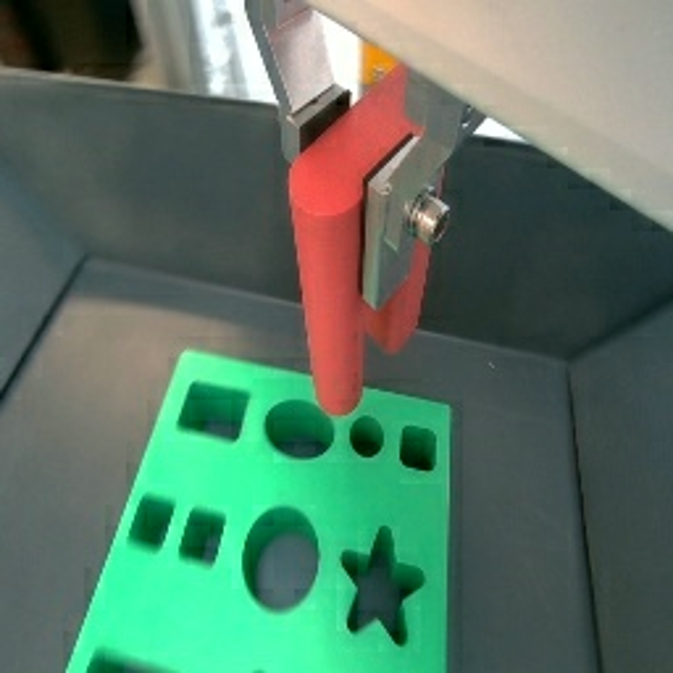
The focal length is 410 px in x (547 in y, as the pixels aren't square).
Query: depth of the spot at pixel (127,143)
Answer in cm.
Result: 37.3cm
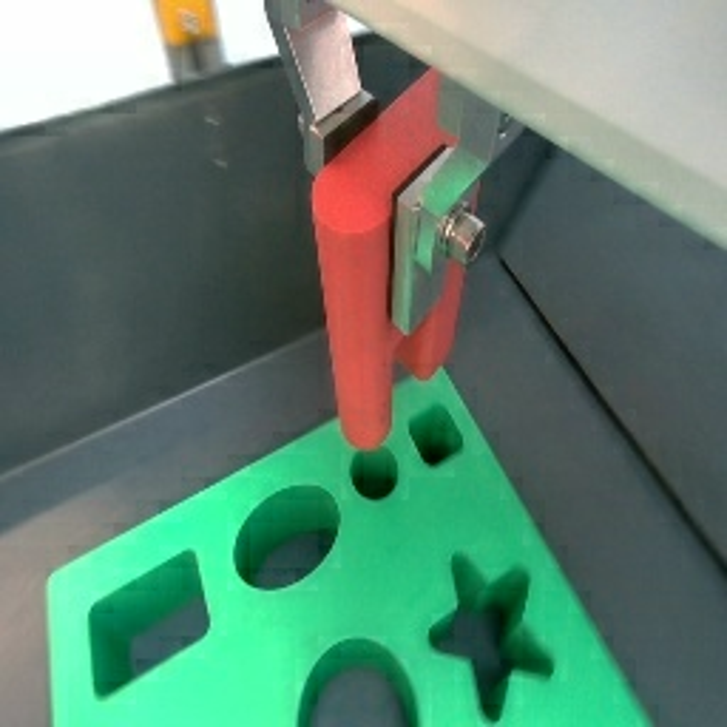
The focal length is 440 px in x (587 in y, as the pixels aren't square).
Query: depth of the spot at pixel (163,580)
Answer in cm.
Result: 22.8cm
